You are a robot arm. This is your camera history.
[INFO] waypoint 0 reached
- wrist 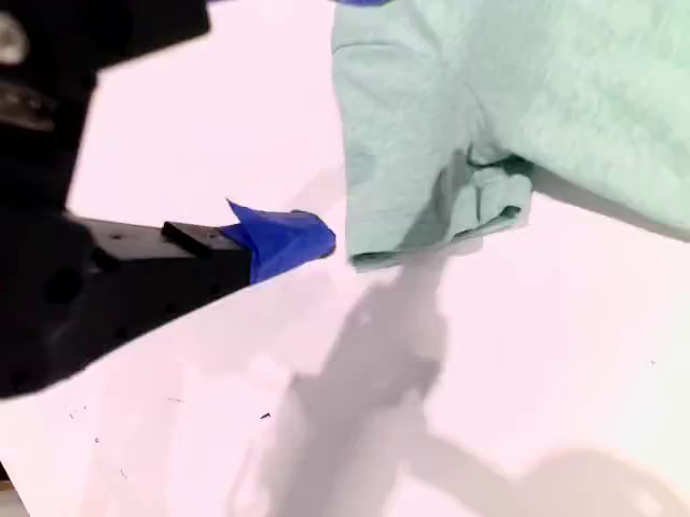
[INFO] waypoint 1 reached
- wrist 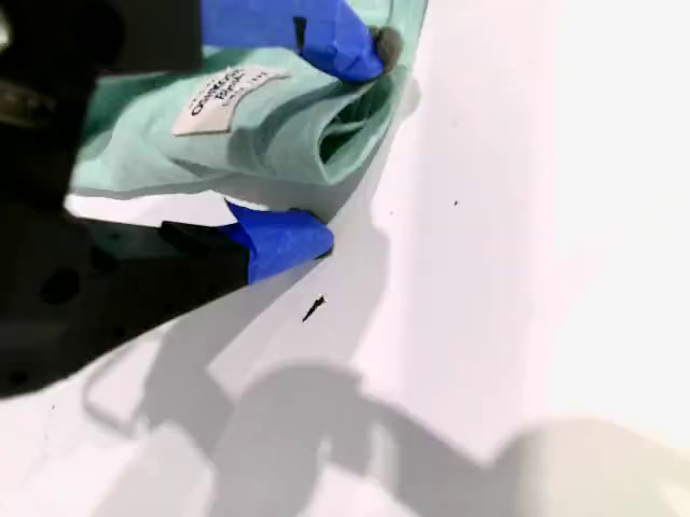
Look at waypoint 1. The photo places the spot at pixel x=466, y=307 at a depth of 7.3 cm.
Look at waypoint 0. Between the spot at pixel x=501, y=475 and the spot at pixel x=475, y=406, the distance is 1.7 cm.
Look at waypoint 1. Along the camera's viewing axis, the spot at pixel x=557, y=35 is 7.2 cm out.
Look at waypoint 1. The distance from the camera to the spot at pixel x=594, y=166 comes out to 6.6 cm.
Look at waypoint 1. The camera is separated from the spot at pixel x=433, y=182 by 7.9 cm.
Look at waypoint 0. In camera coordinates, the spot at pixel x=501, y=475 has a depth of 10.6 cm.
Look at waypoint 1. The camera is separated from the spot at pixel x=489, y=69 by 7.7 cm.
